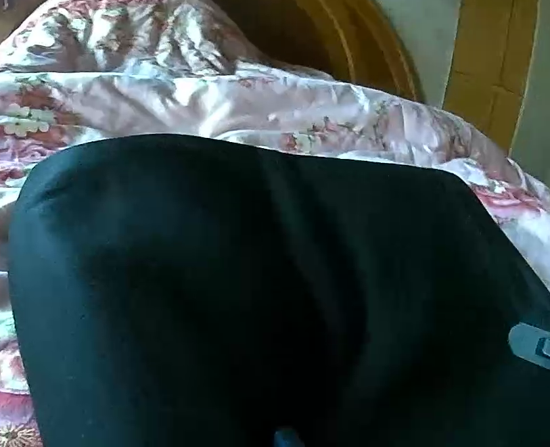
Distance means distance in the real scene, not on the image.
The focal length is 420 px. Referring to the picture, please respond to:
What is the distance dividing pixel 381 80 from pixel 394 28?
28.4cm

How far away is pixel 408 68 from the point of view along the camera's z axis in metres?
1.87

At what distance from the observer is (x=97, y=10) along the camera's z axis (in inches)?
39.47

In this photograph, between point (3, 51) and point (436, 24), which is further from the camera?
point (436, 24)

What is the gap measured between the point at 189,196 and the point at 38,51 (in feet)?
2.85

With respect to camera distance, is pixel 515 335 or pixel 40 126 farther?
pixel 40 126

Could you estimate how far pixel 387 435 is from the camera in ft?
0.45

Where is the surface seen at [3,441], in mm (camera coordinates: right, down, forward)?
(-94, 73, 107)

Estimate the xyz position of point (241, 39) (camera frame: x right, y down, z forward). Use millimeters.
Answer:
(-77, -596, 1244)

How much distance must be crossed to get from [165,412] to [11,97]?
1.413 feet

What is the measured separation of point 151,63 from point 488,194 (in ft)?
2.64

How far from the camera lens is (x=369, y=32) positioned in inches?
67.11

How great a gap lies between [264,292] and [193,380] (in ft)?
0.16

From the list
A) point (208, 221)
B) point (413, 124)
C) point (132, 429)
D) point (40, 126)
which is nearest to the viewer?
point (132, 429)

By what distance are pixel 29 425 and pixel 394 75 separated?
200.3 cm

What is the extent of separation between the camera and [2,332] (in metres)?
0.15

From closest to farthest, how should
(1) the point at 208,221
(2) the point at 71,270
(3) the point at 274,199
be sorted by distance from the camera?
(2) the point at 71,270 → (1) the point at 208,221 → (3) the point at 274,199

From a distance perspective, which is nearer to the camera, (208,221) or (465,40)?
(208,221)

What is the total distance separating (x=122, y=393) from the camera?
82 millimetres

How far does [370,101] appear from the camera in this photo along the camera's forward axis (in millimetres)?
566

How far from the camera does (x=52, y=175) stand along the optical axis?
0.16 metres

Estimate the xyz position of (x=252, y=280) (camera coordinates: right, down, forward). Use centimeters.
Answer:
(-0.8, 1.9, 13.9)

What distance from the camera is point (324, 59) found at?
1.69 meters
